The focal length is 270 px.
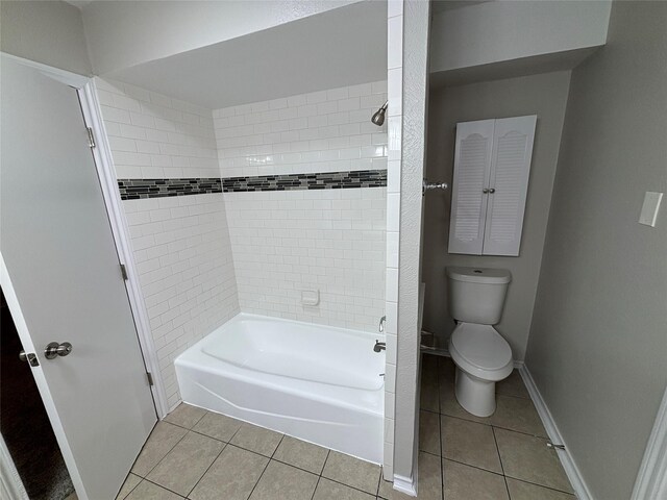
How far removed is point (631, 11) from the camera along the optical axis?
112 cm

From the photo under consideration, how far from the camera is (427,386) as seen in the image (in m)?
2.02

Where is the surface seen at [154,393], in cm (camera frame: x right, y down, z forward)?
(-118, 94, 180)

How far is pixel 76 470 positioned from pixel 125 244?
1071mm

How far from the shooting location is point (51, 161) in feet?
3.96

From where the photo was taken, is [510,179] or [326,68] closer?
[326,68]

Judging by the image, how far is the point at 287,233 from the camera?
2.19 m

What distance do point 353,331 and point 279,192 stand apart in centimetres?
125

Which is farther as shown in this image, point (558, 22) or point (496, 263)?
point (496, 263)

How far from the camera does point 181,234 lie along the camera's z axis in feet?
6.25

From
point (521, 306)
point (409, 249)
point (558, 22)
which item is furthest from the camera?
point (521, 306)

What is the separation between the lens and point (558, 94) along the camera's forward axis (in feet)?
5.48

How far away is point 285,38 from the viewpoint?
45.9 inches

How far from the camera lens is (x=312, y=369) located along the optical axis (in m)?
2.17

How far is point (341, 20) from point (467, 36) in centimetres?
84

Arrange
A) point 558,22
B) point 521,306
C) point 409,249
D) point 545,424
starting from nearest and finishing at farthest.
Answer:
point 409,249 → point 558,22 → point 545,424 → point 521,306

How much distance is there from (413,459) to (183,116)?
2509 mm

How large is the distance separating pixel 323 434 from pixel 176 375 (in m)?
1.12

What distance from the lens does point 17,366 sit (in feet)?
7.79

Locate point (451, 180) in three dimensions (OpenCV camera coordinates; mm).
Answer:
(855, -501, 1971)

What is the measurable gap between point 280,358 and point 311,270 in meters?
0.81

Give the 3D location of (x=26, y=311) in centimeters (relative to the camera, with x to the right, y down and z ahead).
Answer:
(-117, 24, 104)

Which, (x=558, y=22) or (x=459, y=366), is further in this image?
(x=459, y=366)
